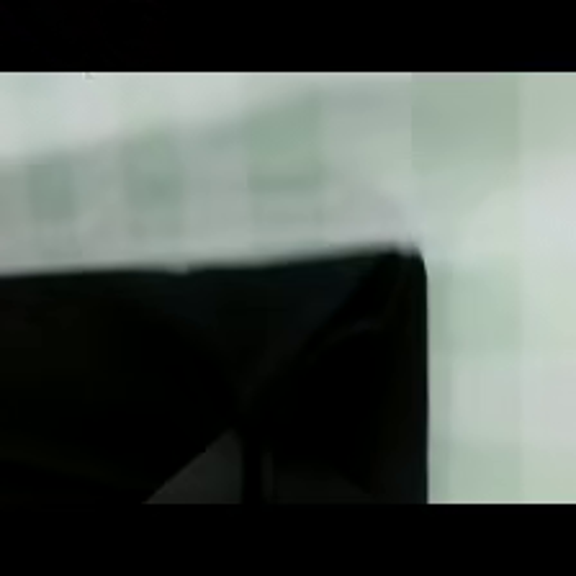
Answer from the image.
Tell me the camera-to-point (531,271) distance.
The depth is 23.4 cm.
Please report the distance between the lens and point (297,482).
Estimated at 14.2 cm.
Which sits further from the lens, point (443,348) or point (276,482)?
Point (443,348) is further.
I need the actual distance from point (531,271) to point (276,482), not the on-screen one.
That's roughly 14.3 cm.
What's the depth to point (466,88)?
Its depth is about 23.3 cm.
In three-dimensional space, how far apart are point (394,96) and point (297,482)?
Looks like 17.6 cm.
